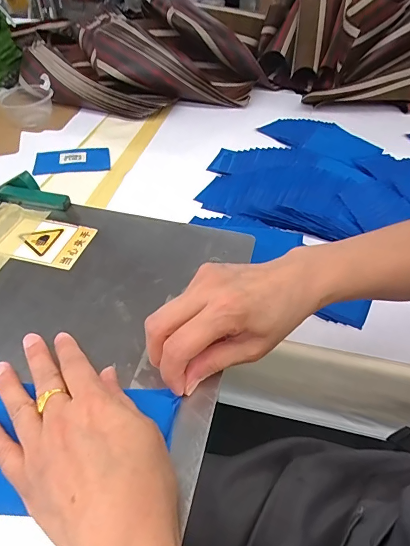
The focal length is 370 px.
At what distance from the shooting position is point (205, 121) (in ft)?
2.797

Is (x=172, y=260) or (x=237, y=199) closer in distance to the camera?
(x=172, y=260)

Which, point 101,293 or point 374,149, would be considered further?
point 374,149

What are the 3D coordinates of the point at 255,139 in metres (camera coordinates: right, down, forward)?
(0.113, -0.299, 0.832)

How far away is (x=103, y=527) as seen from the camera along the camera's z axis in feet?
0.552

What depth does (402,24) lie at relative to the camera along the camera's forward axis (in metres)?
0.852

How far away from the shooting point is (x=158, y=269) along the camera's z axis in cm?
34.6

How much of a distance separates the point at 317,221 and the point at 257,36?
0.711 metres

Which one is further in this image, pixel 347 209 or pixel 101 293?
pixel 347 209

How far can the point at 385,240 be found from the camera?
313 millimetres

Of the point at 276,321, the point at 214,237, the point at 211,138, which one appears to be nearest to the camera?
the point at 276,321

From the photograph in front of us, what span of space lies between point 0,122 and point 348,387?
35.08 inches

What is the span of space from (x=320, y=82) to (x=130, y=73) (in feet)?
1.549

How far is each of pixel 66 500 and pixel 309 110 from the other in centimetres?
95.3

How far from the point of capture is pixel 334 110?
90.4 centimetres

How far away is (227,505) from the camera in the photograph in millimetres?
419

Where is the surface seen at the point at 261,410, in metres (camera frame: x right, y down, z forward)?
(0.080, 0.196, 0.528)

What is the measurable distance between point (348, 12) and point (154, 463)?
1002mm

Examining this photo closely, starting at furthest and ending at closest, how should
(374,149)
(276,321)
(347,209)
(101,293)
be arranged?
1. (374,149)
2. (347,209)
3. (101,293)
4. (276,321)

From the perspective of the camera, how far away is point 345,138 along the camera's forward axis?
752 mm

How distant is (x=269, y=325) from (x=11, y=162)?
683 mm

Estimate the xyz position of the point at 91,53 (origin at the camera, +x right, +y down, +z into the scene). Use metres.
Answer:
(-0.266, -0.512, 0.867)

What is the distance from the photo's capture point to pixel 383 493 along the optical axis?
1.262 ft
